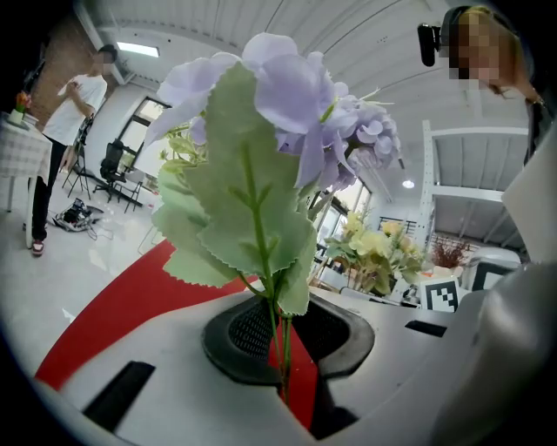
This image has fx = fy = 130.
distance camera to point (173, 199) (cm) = 6.7
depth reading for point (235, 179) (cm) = 6.0
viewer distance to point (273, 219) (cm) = 6.8
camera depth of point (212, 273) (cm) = 7.6
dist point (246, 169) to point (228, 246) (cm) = 4.2
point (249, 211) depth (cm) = 6.5
